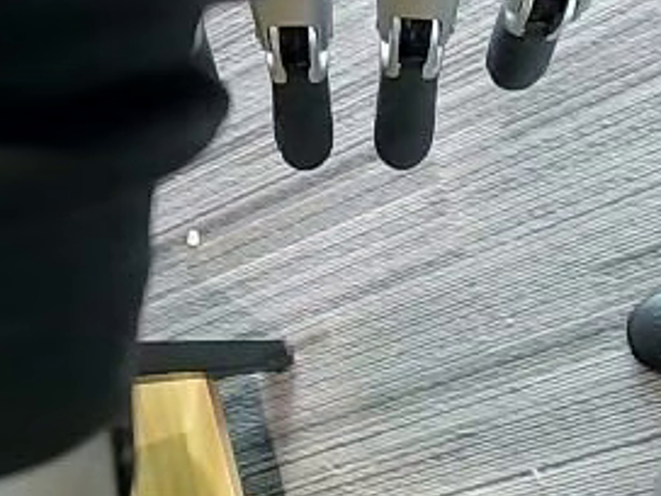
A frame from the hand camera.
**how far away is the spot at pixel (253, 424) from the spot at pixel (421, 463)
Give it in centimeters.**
roughly 16.3 centimetres

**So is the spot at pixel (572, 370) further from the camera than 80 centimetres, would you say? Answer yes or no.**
no

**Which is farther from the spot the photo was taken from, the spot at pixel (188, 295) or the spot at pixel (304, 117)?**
the spot at pixel (188, 295)

